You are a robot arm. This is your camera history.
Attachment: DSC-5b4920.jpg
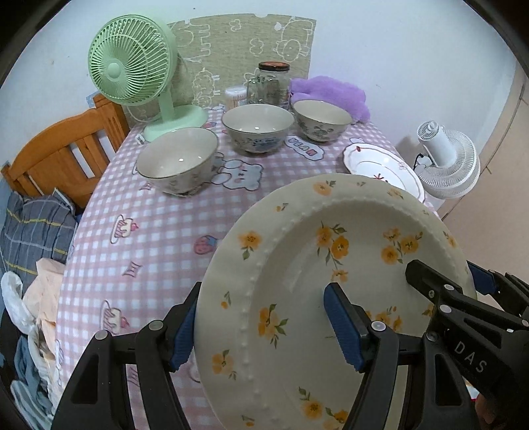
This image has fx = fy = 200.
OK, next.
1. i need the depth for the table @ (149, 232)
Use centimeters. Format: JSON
{"answer_cm": 26.2}
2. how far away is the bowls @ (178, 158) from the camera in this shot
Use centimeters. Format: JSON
{"answer_cm": 30.0}
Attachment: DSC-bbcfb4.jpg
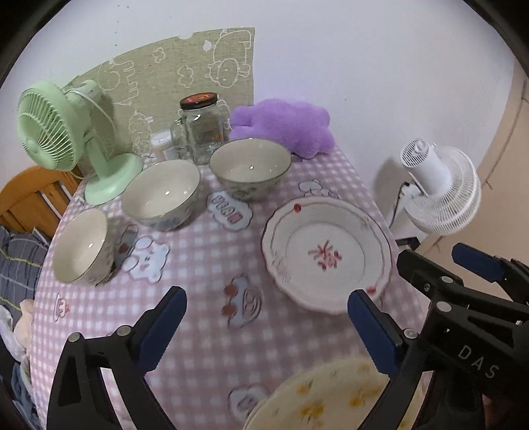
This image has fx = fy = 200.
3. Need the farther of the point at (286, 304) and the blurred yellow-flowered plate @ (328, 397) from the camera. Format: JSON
{"answer": "point at (286, 304)"}
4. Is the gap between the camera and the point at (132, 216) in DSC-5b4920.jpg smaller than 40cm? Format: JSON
{"answer": true}
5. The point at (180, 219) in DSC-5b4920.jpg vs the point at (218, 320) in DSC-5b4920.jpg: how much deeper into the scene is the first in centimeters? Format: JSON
{"answer_cm": 18.9}
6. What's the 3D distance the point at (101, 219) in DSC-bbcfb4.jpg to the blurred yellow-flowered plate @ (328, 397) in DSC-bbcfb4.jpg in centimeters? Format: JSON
{"answer_cm": 35.1}
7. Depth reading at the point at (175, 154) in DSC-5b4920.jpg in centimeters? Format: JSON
{"answer_cm": 29.5}
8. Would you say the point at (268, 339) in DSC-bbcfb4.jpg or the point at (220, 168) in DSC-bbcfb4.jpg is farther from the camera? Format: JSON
{"answer": "point at (220, 168) in DSC-bbcfb4.jpg"}
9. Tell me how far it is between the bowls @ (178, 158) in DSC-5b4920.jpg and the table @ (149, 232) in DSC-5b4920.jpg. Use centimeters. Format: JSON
{"answer_cm": 12.9}
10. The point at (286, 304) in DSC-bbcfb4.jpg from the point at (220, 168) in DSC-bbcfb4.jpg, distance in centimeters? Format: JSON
{"answer_cm": 22.1}
